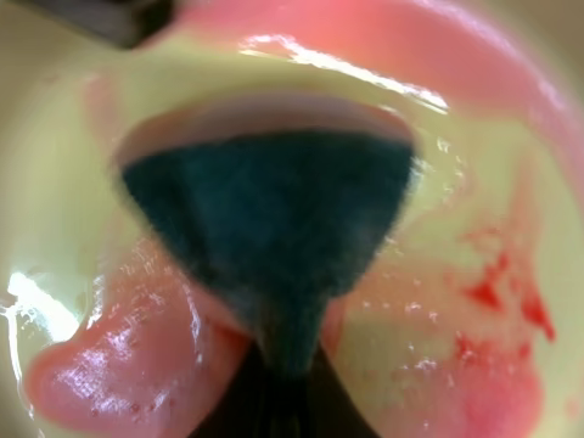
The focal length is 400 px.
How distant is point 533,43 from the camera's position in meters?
0.104

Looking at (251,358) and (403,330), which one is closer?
(251,358)

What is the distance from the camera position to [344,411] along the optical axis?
6.1 cm

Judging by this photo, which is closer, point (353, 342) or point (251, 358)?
point (251, 358)

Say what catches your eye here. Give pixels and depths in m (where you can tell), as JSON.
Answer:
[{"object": "sponge", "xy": [269, 207]}, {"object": "plate", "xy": [506, 146], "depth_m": 0.108}]

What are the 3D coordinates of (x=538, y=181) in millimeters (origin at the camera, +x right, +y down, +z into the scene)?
(68, -10, 109)

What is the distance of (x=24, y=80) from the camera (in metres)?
0.094

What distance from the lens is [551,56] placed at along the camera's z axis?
4.12 inches

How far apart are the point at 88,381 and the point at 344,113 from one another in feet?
0.322

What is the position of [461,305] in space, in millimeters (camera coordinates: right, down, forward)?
(46, 24, 107)

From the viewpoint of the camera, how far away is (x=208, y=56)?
0.101 m

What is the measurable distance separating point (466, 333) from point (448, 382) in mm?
14

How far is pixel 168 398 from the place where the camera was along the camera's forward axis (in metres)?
0.102

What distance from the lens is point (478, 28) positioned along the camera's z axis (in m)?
0.102

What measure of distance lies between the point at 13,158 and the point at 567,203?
14.9 centimetres

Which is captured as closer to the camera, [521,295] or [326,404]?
[326,404]

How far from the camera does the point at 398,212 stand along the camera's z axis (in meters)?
0.106

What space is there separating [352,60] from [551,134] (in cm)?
5.9
